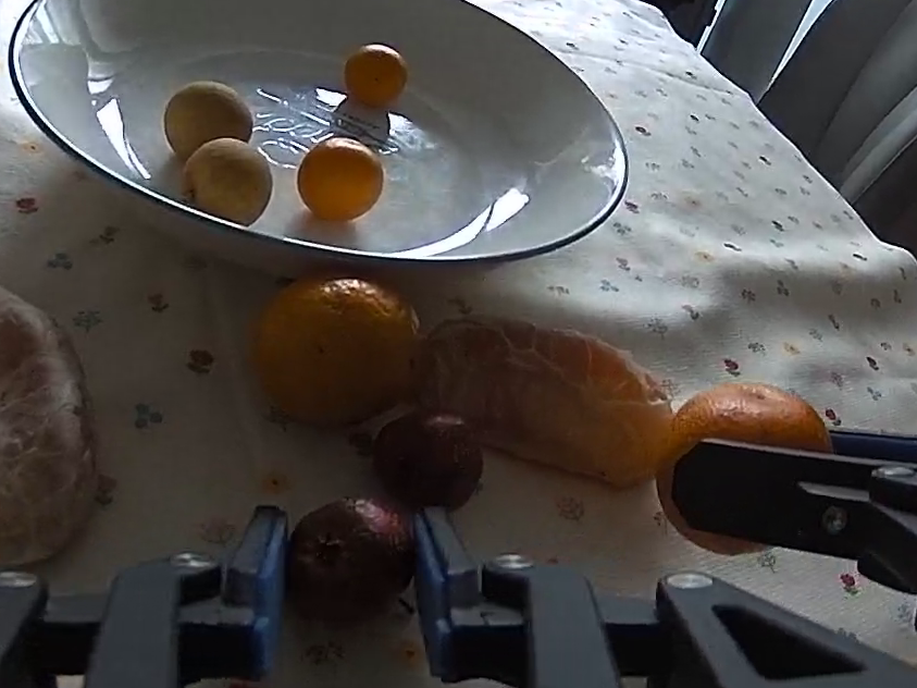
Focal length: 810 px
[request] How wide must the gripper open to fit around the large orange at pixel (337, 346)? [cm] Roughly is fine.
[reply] About 4 cm.
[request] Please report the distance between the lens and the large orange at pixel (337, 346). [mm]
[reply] About 178 mm.
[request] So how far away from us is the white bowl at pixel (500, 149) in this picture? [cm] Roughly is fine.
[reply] About 30 cm.
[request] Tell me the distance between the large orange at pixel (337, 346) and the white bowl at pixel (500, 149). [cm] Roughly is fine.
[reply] About 15 cm.
